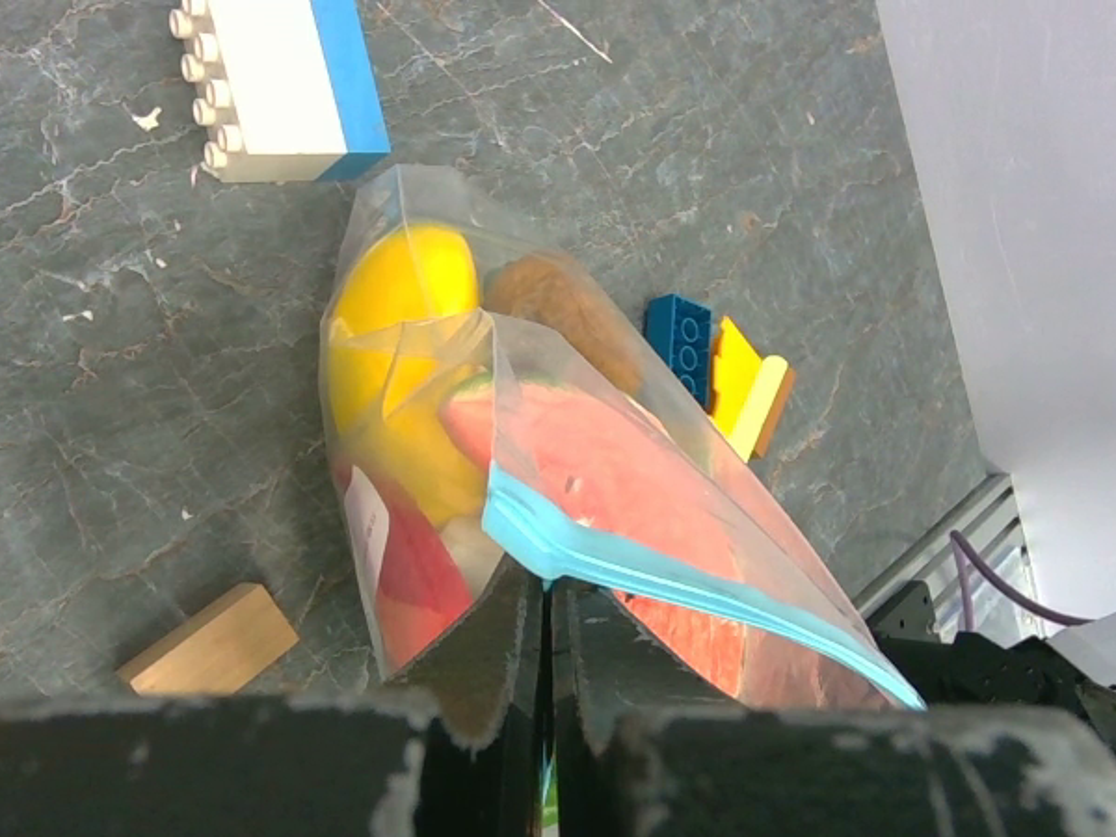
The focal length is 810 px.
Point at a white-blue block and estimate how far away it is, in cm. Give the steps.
Location: (276, 64)
Edge pixels: (194, 106), (368, 65)
Apparent span = √((368 - 194)² + (106 - 65)²) = 179 px
Actual span ≈ 6.6 cm
Depth = focal length × actual span / apparent span = 810 × 6.6 / 179 = 29.9 cm
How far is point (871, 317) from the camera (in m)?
0.61
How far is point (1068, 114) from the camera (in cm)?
61.4
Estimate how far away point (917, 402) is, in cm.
64.3
